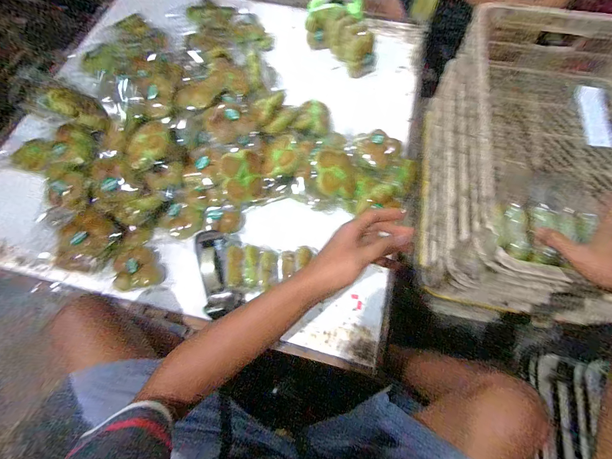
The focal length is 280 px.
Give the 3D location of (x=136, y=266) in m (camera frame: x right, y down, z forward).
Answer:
(-0.415, 0.091, 0.677)

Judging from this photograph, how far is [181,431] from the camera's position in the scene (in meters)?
0.393

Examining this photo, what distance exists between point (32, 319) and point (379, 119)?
3.927 feet

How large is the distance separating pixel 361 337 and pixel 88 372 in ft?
1.762

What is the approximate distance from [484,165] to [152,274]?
753 mm

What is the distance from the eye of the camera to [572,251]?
360mm

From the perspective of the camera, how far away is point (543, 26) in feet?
2.089

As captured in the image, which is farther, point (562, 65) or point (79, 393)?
point (562, 65)

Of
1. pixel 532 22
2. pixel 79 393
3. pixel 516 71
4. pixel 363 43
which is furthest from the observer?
pixel 363 43

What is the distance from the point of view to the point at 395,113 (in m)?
0.905

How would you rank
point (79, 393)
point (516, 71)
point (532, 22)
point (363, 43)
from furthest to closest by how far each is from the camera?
point (363, 43)
point (516, 71)
point (532, 22)
point (79, 393)

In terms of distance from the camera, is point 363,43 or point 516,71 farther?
point 363,43

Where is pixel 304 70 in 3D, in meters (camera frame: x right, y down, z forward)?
(-0.007, -0.583, 1.016)

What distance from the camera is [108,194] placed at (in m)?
0.704

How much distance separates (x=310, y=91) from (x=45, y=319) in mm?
1087

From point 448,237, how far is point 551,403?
51.7 cm

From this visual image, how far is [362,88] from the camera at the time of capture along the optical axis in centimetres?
96.8

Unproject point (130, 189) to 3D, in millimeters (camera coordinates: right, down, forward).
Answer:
(-424, -97, 668)

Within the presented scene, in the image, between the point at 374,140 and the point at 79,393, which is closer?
the point at 79,393

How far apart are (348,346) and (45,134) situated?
1.191m

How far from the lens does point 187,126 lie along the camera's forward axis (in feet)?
2.502

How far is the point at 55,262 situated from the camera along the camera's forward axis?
714mm

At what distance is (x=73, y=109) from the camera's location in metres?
0.627
